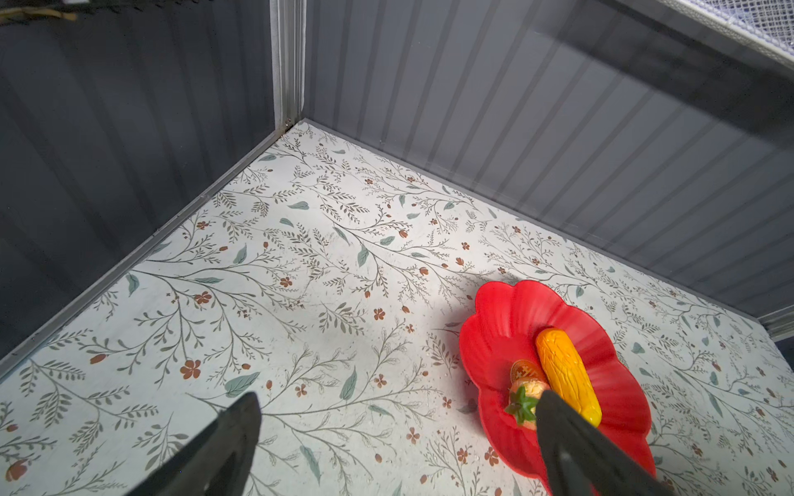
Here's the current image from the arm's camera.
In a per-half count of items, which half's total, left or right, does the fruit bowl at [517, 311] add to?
Right

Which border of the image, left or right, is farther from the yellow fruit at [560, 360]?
Left

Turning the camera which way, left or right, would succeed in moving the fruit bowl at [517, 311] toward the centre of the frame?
Right

